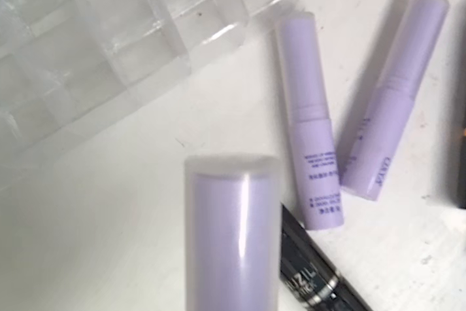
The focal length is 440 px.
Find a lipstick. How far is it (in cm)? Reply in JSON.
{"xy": [314, 279], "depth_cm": 17.1}
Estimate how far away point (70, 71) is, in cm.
17.9
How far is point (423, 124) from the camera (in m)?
0.191
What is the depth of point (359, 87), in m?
0.189
